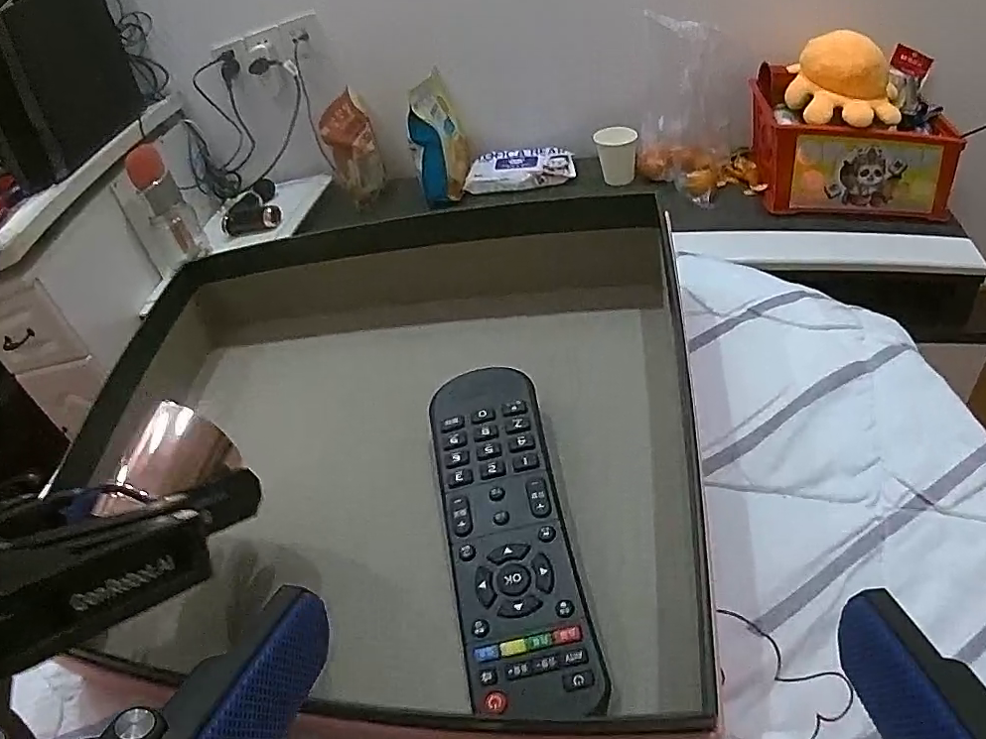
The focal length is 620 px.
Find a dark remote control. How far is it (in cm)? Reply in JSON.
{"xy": [532, 657], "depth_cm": 18.4}
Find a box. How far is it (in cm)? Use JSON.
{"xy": [841, 169], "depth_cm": 82.3}
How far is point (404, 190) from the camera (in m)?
1.07
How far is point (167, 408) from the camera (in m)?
0.19
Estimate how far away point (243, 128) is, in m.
1.01
